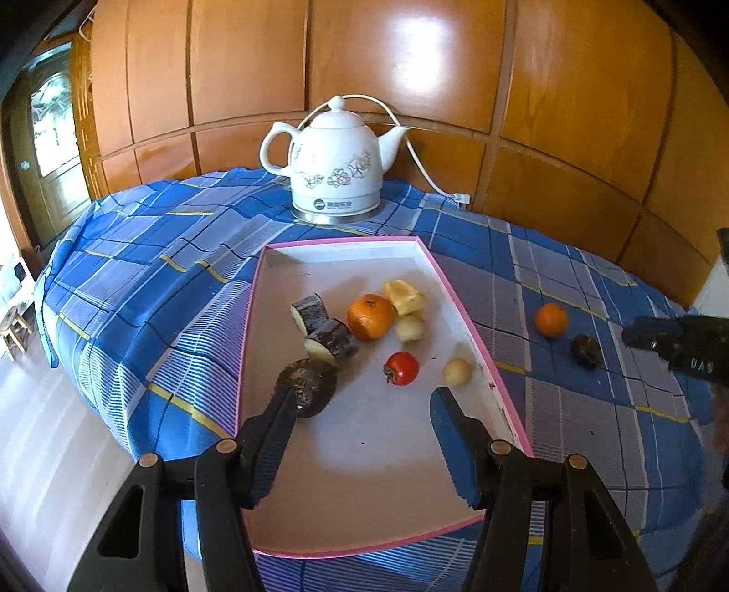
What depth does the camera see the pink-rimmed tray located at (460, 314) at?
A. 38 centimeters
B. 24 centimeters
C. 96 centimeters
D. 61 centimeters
B
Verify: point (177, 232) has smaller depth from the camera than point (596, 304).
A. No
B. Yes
A
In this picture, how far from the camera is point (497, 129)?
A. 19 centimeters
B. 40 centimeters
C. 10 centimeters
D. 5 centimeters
B
